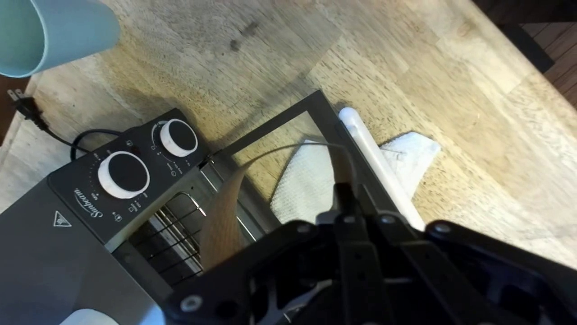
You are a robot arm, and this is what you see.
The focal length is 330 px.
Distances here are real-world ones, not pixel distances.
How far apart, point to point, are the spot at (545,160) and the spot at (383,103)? around 19.8 cm
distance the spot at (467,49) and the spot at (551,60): around 100.6 cm
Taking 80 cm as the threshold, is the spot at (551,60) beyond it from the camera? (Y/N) Y
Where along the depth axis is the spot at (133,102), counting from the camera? around 44.2 cm
